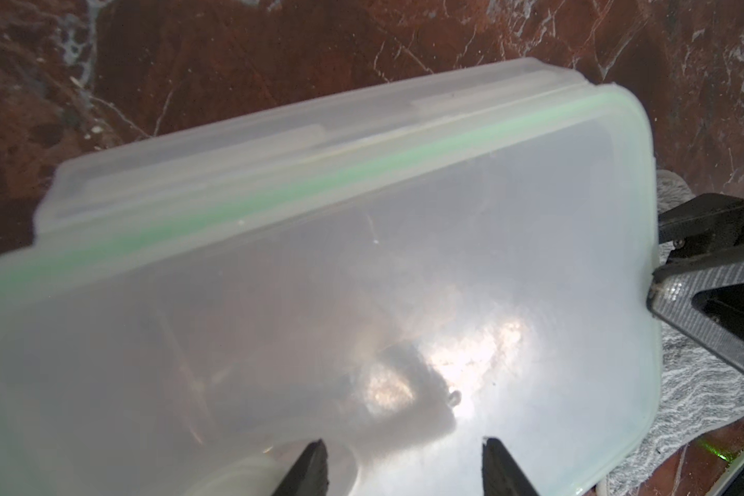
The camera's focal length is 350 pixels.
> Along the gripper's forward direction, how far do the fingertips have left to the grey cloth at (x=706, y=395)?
~6 inches
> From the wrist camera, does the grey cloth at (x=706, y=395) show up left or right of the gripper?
right
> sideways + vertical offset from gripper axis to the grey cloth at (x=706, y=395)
right 10 inches / down 6 inches
